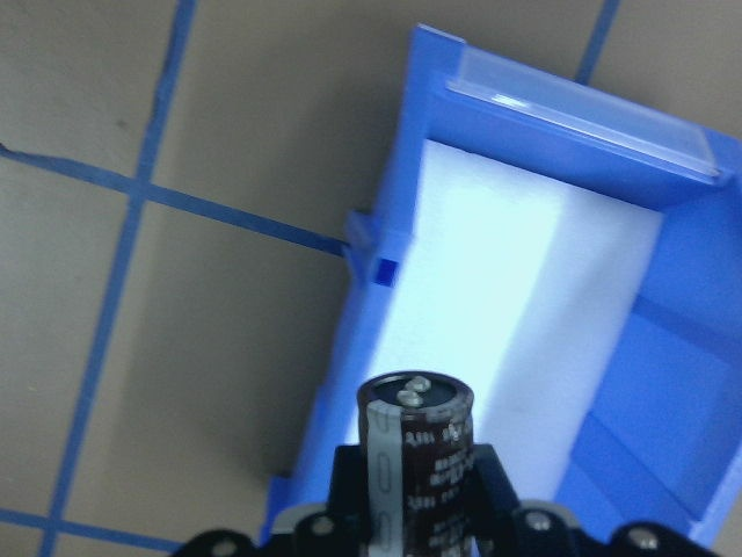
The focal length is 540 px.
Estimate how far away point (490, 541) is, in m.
0.112
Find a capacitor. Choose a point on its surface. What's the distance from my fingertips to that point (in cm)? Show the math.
Where the fingertips would meet: at (414, 476), depth ≈ 16.0 cm
Capacitor: at (415, 435), depth ≈ 13.0 cm
Ahead = object depth - fingertip depth = 13.0 - 16.0 = -3.0 cm
Right of the fingertips ≈ -0.2 cm
Down from the fingertips ≈ -2.1 cm
Distance = √(ahead² + right² + down²) = √((-3.0)² + (-0.2)² + (-2.1)²) = 3.7 cm
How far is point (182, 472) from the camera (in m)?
0.367
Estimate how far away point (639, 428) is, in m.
0.338
